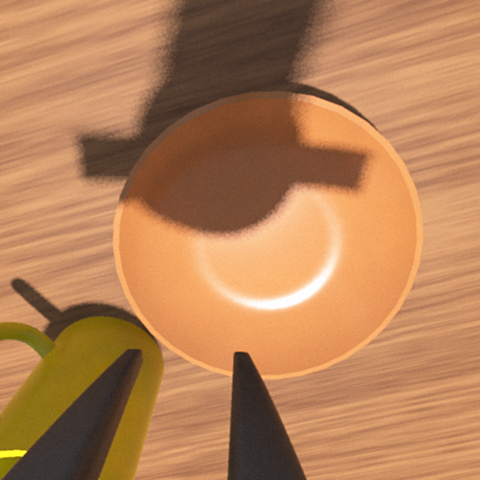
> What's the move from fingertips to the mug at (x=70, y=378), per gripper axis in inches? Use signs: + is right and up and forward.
(-2.8, -2.5, +2.7)
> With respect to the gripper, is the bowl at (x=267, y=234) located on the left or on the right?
right
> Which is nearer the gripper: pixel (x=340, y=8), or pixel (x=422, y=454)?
pixel (x=340, y=8)
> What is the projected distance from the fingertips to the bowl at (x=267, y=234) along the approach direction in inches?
4.8
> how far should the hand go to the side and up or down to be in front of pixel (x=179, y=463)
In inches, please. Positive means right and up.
(-1.3, -7.6)
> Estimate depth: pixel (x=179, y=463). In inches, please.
11.4
